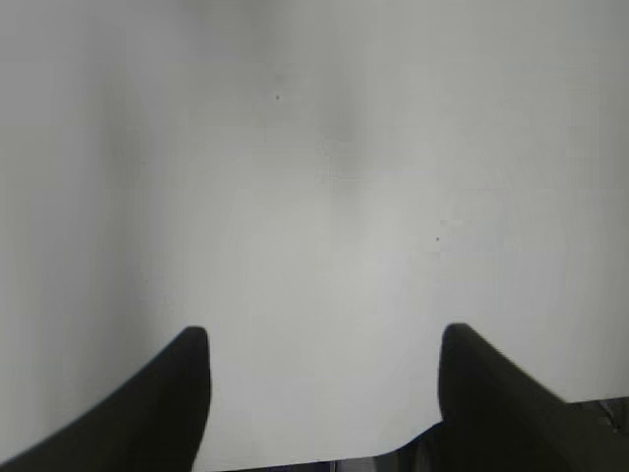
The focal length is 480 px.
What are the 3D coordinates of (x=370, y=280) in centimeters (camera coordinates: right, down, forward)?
(3.5, 3.9, 30.6)

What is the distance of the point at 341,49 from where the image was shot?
0.277 m

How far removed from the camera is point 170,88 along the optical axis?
0.930 ft

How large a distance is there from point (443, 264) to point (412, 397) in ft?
0.307

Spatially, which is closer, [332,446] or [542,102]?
[542,102]

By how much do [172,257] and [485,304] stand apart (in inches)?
7.86

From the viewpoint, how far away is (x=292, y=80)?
28.1 cm

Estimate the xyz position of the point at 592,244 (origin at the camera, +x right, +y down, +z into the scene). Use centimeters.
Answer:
(17.0, 1.5, 29.9)

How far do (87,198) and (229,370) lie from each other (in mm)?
141

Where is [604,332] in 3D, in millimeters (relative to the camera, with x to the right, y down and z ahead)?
(185, 72, 310)

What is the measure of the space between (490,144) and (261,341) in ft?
0.618

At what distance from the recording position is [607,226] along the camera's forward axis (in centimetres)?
29.6

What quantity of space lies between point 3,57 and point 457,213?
0.282 meters

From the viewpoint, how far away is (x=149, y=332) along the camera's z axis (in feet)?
1.037

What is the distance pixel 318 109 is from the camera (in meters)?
0.285

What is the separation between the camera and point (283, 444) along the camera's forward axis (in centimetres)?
33.1

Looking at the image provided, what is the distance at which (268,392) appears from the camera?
0.324 m

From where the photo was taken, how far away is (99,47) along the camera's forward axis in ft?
0.916

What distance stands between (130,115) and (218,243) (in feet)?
0.302

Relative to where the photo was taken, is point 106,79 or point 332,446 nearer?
point 106,79
